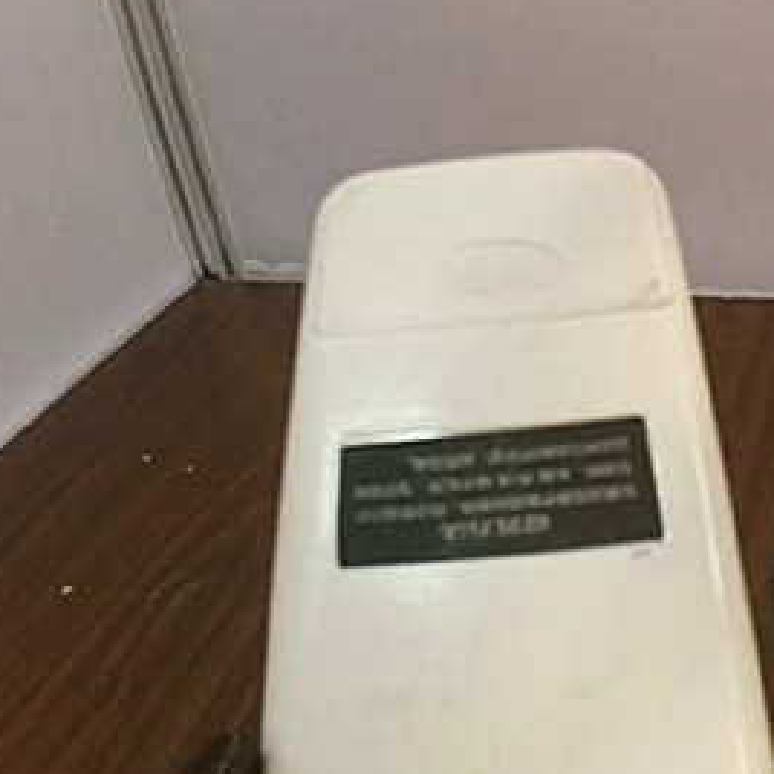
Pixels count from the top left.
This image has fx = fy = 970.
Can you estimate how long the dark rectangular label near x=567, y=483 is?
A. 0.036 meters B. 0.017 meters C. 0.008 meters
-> A. 0.036 meters
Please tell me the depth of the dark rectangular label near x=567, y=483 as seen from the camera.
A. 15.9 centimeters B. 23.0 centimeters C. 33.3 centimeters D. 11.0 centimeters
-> D. 11.0 centimeters
